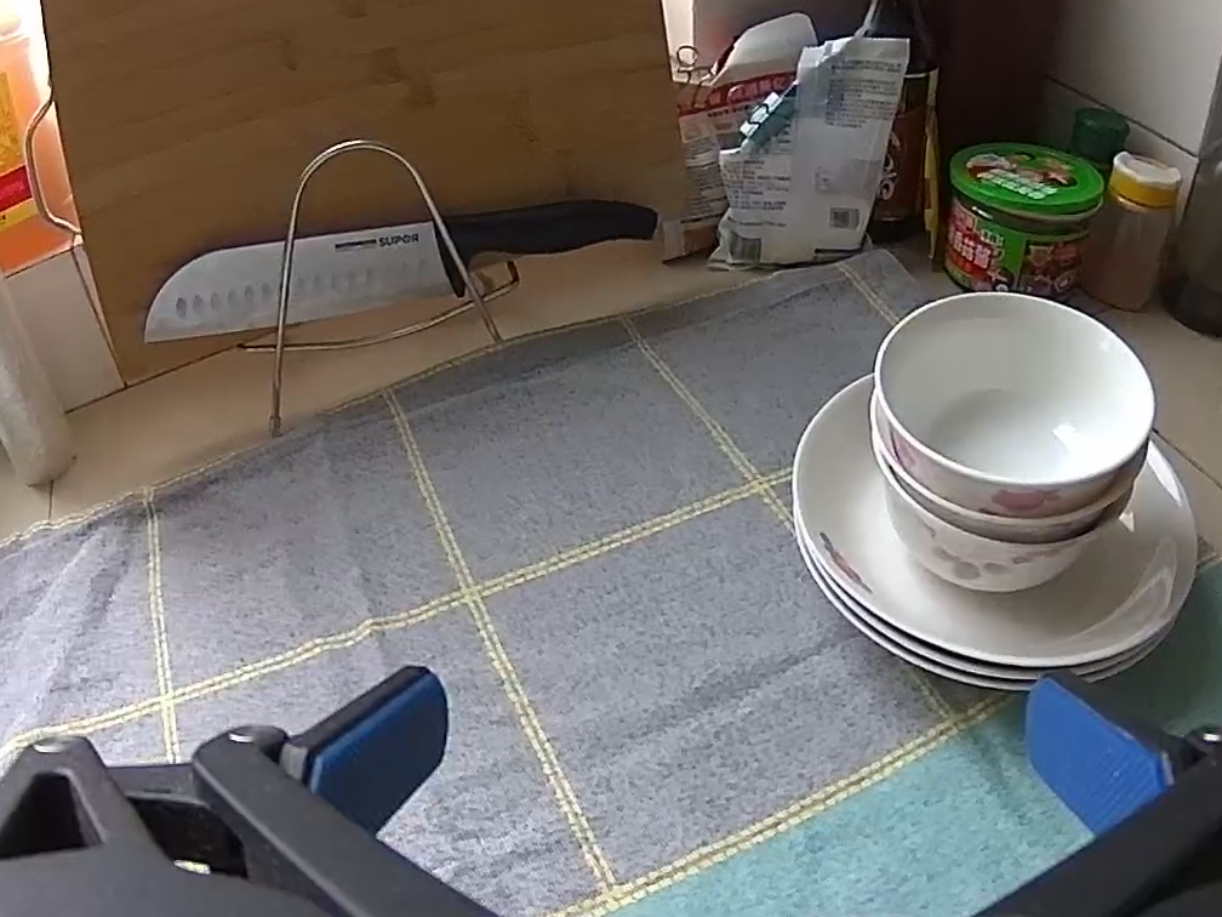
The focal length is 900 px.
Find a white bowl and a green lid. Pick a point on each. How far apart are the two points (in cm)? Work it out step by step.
White bowl: at (953, 554), depth ≈ 34.9 cm
Green lid: at (1027, 182), depth ≈ 54.4 cm
Gap across the image ≈ 24.0 cm
Depth gap = 54.4 - 34.9 = 19.5 cm
Total distance = sqrt(gap across the image^2 + depth gap^2) = sqrt(24.0^2 + 19.5^2) = 30.9 cm
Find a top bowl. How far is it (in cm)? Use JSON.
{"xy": [1014, 400], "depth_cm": 38.2}
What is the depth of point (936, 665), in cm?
34.0
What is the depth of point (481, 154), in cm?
47.5
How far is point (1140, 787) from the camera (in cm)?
10.1
